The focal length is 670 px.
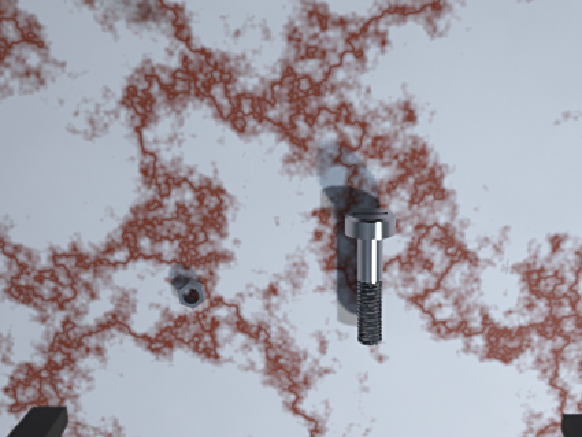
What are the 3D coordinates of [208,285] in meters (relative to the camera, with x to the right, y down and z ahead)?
(-0.033, 0.027, 0.272)

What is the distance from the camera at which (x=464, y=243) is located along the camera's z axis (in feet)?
0.860

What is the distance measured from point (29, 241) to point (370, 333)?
140 millimetres

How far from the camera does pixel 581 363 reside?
27.3 cm

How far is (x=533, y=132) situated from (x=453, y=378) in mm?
106

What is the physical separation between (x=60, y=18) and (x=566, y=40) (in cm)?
18.4

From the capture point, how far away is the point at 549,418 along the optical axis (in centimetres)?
28.1

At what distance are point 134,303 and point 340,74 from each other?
12.3cm

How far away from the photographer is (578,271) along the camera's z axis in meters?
0.263

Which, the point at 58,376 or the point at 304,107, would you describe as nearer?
the point at 304,107

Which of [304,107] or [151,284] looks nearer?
[304,107]

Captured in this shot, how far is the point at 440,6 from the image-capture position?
0.239 m

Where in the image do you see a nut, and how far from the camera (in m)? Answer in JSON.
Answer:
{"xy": [186, 299], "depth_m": 0.272}

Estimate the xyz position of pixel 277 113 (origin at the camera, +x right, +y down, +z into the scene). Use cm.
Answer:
(-0.5, -4.0, 25.2)

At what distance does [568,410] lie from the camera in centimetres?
27.9

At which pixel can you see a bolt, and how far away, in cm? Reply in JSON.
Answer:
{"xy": [370, 267], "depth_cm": 25.2}

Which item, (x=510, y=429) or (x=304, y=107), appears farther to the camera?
(x=510, y=429)

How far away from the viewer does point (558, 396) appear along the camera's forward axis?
0.278m

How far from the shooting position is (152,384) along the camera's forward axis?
0.285m
